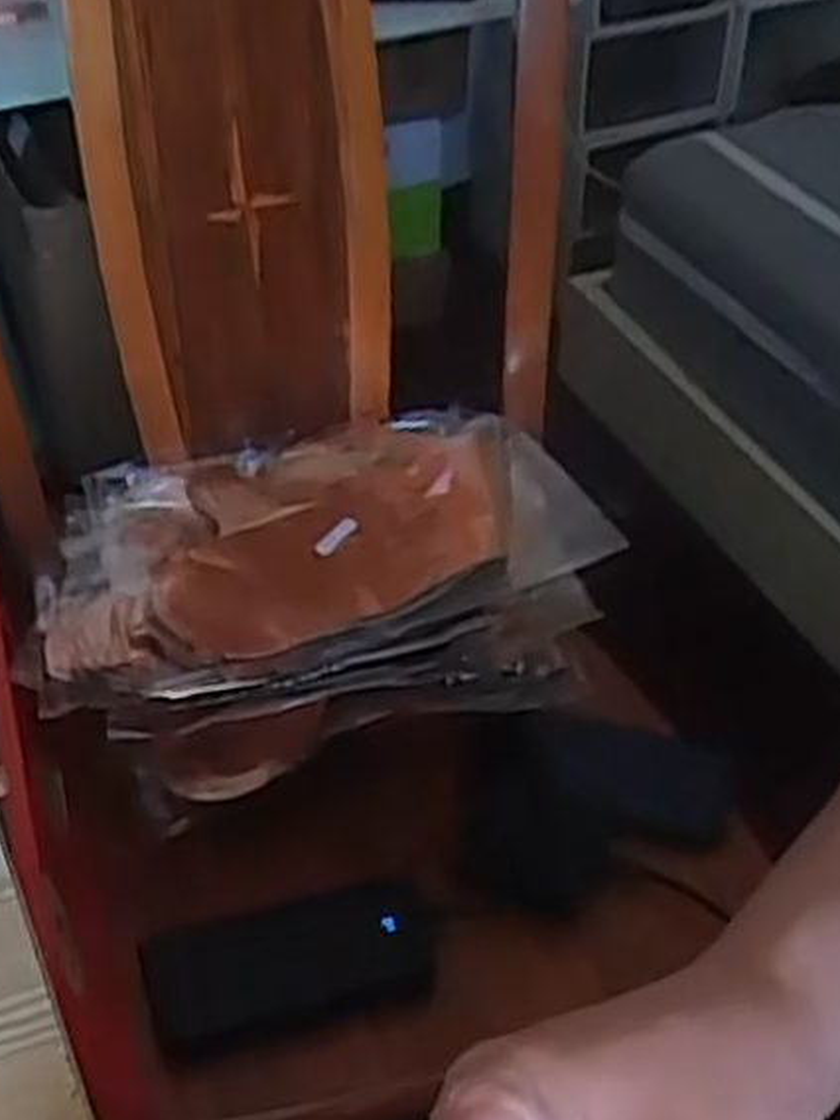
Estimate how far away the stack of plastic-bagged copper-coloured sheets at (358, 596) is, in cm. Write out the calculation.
Edge pixels: (39, 710), (612, 522)
Real size: about 38.1 cm
Apparent size = sqrt((612 - 39)^2 + (710 - 522)^2) = 603 px
Focal length: about 1330 px
Depth = focal length * real size / apparent size = 1330 * 38.1 / 603 = 84.0 cm
